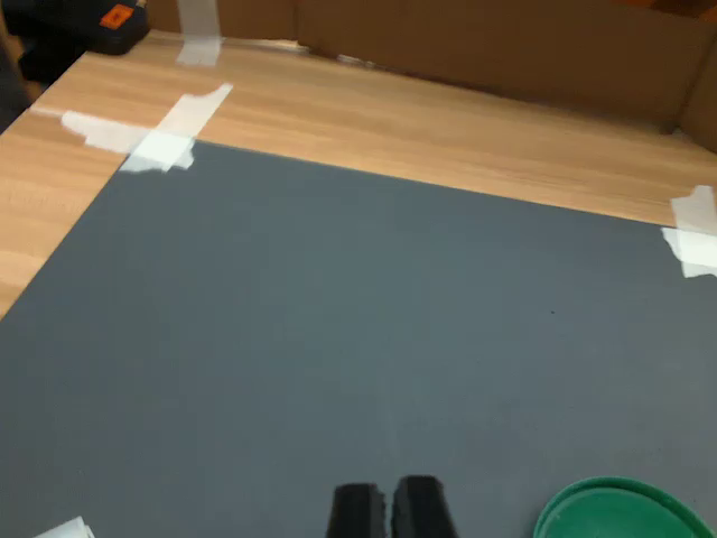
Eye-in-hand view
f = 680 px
farther from camera (pixel (225, 500) vs pixel (650, 56)): pixel (650, 56)
camera depth of pixel (582, 256): 428 mm
camera depth of pixel (272, 379): 346 mm
depth reading for pixel (422, 296): 394 mm
range to pixel (383, 203): 451 mm
